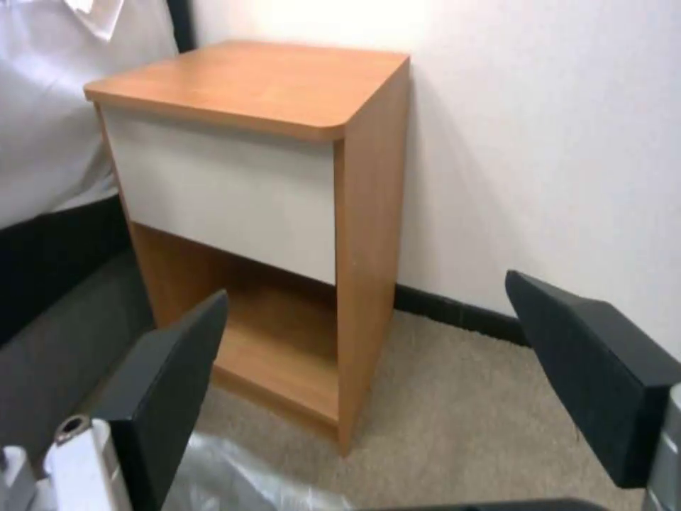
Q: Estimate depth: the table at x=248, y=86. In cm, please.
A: About 45.3 centimeters from the camera.
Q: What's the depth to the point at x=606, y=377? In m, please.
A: Close to 0.080 meters.
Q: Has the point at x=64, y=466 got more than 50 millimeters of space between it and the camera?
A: Yes.
